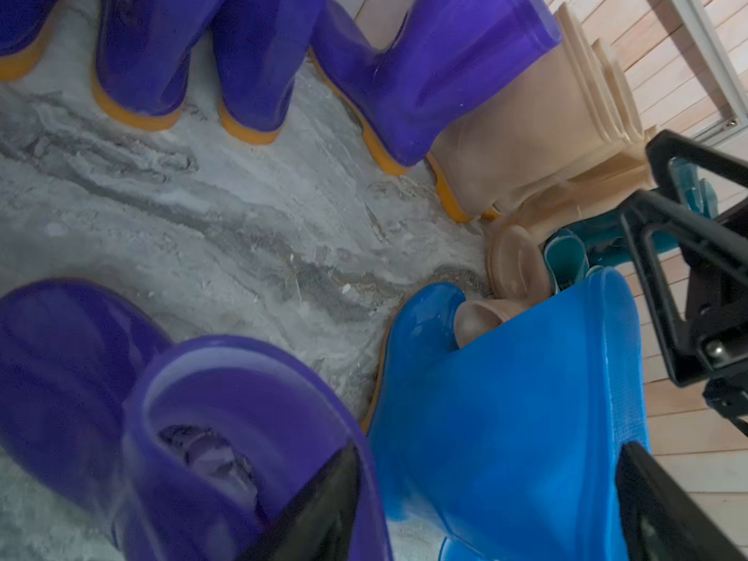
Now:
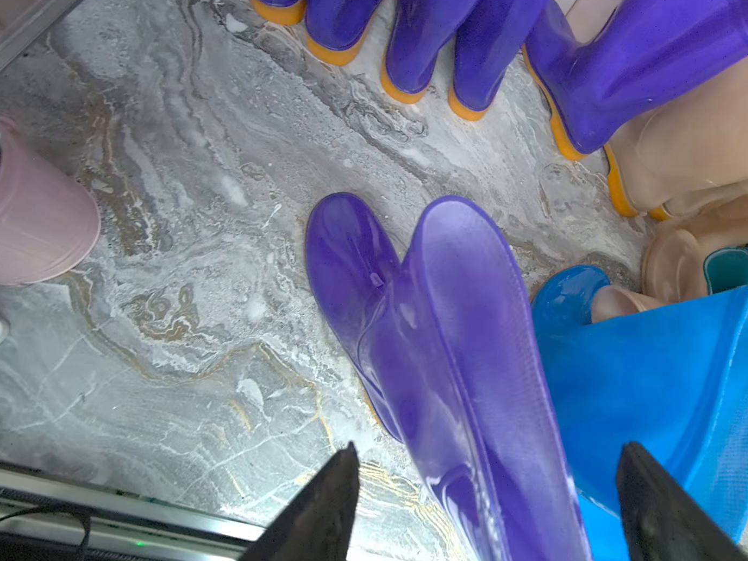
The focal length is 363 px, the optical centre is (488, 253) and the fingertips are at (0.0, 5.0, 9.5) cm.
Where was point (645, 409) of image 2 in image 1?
[543, 424]
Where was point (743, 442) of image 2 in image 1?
[631, 431]
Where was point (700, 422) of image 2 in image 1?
[599, 424]
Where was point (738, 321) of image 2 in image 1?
[600, 314]
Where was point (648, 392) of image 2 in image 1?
[539, 404]
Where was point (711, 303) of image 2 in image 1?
[569, 299]
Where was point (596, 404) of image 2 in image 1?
[491, 435]
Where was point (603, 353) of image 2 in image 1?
[480, 376]
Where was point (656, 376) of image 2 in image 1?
[540, 386]
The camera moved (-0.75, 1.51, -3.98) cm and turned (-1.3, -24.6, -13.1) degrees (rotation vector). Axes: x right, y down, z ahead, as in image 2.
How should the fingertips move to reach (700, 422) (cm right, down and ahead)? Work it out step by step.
Same point in image 1: (599, 424)
Lens distortion: small
With the camera's turn undone = (599, 424) rotated by (1.3, 24.6, 13.1) degrees = (748, 499)
Disparity in y = 499 − 422 = 77 px
Pixels from centre = 499 − 253 = 246 px
Depth = (focal length × move down − pixels from centre × move ahead) / disparity = (363 × 1.51 − 246 × (-3.98)) / 77 = (548.13 − (-979.08)) / 77 = 1527.21 / 77 = 19.8 cm
Right of the camera ≈ 11.6 cm
Down from the camera ≈ 8.7 cm
From the fingertips = (right, down, depth) − fingertips = (11.6, 8.7, 19.8) − (0.0, 5.0, 9.5) = (11.6, 3.7, 10.3) cm
Between the fingers? no
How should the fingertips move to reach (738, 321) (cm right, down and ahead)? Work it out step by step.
Same point in image 1: (600, 314)
Lens distortion: small
With the camera's turn undone = (600, 314) rotated by (1.3, 24.6, 13.1) degrees = (786, 371)
Disparity in y = 371 − 321 = 50 px
Pixels from centre = 371 − 253 = 118 px
Depth = (focal length × move down − pixels from centre × move ahead) / disparity = (363 × 1.51 − 118 × (-3.98)) / 50 = (548.13 − (-469.64)) / 50 = 1017.77 / 50 = 20.4 cm
Right of the camera ≈ 14.1 cm
Down from the camera ≈ 3.6 cm
From the fingertips = (right, down, depth) − fingertips = (14.1, 3.6, 20.4) − (0.0, 5.0, 9.5) = (14.1, -1.4, 10.9) cm
Between the fingers? no
